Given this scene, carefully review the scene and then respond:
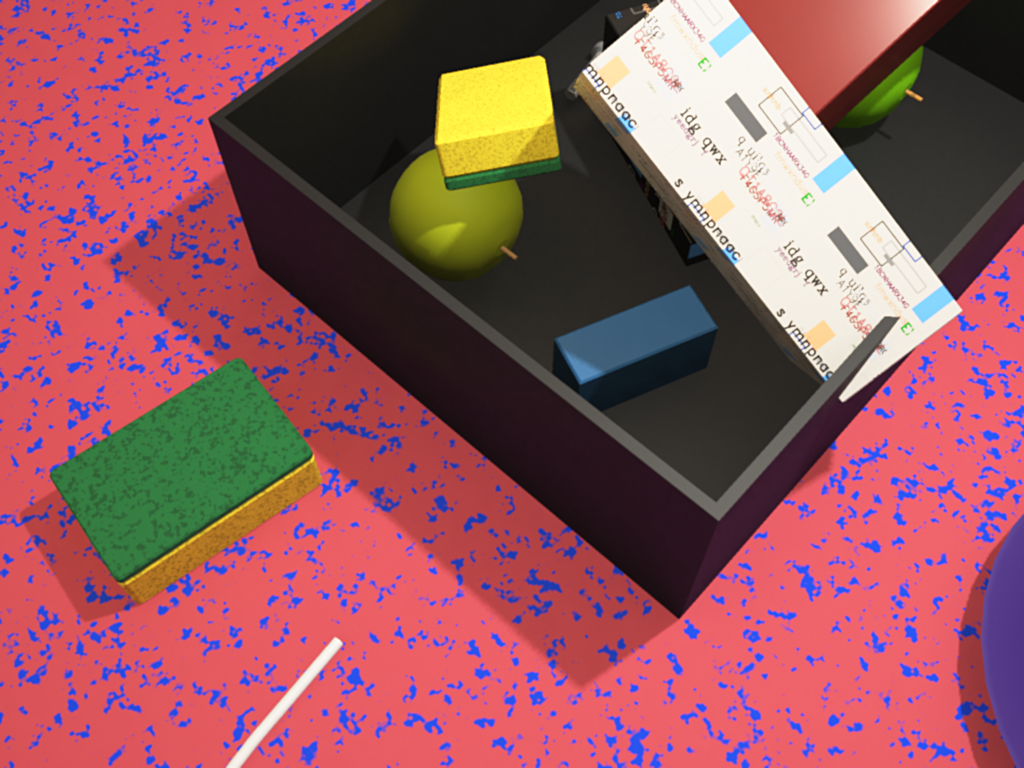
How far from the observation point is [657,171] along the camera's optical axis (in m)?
0.48

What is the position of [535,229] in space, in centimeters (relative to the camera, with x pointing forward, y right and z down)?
(64.2, 1.3, -8.8)

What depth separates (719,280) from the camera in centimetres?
62.5

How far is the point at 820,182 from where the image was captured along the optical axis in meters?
0.46

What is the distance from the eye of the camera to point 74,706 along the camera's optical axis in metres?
0.51

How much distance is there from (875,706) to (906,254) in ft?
0.67

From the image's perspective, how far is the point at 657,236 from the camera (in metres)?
0.64

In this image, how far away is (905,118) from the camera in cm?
68.3

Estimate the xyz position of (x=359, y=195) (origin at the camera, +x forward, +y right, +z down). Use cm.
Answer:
(65.5, -8.8, -10.9)

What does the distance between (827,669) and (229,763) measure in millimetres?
273

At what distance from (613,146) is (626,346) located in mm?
170

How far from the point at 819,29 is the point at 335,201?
27.5cm

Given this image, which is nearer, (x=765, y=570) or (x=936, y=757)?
(x=936, y=757)

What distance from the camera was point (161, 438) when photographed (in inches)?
21.29

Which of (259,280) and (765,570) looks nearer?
(765,570)

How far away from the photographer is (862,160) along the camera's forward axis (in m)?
0.67

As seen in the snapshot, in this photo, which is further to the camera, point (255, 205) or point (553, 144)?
point (255, 205)

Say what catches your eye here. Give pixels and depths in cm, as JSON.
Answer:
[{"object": "box", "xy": [764, 188], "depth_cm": 46.4}, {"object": "sponge", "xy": [496, 124], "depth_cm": 53.0}]
